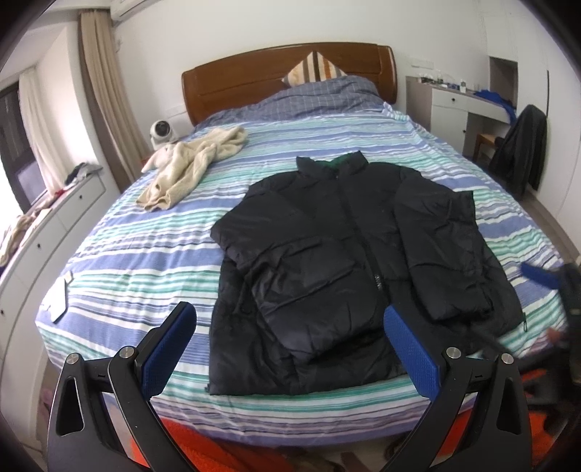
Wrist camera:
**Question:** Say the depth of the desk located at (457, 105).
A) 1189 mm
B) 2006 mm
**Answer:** A)

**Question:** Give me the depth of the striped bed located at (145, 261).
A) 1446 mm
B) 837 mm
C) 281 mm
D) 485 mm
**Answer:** D)

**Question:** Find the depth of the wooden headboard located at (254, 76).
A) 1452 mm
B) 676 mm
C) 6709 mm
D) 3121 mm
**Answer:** A)

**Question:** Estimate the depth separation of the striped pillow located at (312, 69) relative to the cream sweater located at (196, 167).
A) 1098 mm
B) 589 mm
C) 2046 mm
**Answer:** B)

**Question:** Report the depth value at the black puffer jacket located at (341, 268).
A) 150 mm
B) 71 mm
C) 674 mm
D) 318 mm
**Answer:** D)

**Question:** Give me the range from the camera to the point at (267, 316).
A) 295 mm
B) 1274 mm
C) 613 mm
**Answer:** A)

